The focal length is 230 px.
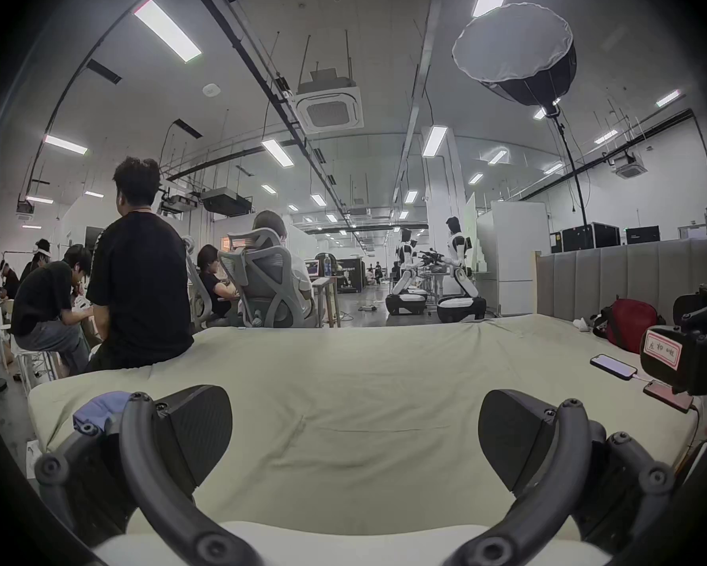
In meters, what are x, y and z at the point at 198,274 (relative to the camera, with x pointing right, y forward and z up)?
(-1.222, 1.509, 0.067)

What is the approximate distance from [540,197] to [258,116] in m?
9.00

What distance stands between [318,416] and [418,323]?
302.3 centimetres

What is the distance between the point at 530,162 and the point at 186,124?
10.42 meters

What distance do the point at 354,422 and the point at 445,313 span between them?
2915 mm

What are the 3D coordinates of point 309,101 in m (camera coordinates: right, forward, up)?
(-0.641, 2.499, 2.579)

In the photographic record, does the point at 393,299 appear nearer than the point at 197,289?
No

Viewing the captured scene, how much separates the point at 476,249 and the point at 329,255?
2528mm

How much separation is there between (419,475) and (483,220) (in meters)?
3.99

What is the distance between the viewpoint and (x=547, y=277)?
36.94 inches

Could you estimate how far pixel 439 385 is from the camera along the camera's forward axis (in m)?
0.47

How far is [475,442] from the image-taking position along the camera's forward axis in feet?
0.85

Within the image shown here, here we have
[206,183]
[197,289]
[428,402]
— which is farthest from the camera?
[206,183]

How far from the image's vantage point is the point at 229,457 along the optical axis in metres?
0.24

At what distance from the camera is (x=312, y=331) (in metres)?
1.09

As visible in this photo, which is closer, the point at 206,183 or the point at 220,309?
the point at 220,309

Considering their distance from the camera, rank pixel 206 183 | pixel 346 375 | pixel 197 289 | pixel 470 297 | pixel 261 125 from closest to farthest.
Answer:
pixel 346 375
pixel 197 289
pixel 470 297
pixel 261 125
pixel 206 183

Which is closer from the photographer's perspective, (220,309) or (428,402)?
(428,402)

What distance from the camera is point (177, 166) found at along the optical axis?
5128mm

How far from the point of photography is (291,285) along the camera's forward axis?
4.036 ft

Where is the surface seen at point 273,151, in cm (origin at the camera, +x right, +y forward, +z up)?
(-163.2, 392.5, 268.6)

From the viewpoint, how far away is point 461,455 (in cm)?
24.2

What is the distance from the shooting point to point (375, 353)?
0.73m
